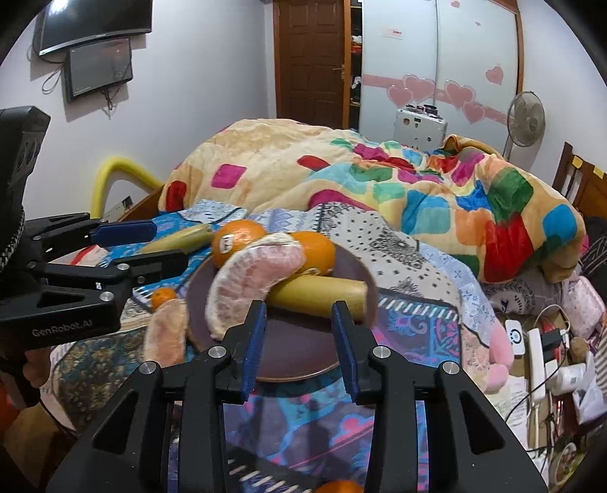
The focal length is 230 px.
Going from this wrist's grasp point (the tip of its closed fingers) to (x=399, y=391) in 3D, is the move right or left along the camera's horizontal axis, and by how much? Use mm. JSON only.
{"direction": "right", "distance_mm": 29}

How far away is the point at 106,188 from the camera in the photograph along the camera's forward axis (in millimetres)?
927

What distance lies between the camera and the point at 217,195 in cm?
57.2

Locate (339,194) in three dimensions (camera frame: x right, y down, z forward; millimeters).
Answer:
(83, -112, 445)

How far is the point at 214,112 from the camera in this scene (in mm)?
1641

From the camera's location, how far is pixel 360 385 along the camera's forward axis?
0.06m

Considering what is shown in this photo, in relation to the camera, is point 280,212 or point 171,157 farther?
point 171,157

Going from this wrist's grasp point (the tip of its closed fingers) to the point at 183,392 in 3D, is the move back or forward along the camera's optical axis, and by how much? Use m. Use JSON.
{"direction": "back", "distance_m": 0.067}

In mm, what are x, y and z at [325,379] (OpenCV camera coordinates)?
(24, 107, 176)

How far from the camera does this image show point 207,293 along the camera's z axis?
0.24m

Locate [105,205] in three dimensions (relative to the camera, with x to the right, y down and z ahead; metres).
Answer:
(-1.059, -0.256, 0.959)

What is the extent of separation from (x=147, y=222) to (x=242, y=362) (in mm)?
149

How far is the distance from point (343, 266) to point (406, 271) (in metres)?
0.08

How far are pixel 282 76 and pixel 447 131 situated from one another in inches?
73.74

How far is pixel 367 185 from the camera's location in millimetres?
541

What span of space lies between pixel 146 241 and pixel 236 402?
0.514 feet

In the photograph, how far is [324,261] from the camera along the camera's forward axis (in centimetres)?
22.9

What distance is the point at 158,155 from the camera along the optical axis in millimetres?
1249

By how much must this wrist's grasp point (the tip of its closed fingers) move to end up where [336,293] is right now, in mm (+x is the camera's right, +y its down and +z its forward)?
(32, -1, 65)

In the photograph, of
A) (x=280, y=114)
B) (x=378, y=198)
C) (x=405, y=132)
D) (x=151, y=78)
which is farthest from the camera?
(x=280, y=114)

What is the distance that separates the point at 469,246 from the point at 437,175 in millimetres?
495

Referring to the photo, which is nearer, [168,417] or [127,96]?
[168,417]

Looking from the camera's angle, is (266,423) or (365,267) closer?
(266,423)

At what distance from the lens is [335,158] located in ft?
2.25

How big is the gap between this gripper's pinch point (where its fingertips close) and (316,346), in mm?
80

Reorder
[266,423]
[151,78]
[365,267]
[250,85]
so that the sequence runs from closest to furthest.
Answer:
1. [266,423]
2. [365,267]
3. [151,78]
4. [250,85]

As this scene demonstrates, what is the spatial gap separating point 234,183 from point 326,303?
0.47 m
